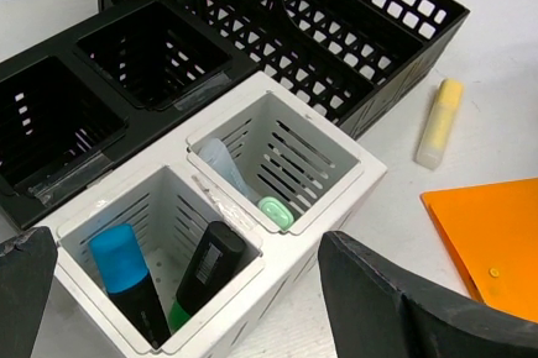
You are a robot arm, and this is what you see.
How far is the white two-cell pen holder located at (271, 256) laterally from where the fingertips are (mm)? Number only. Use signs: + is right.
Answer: +41
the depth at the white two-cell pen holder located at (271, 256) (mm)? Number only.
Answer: 253
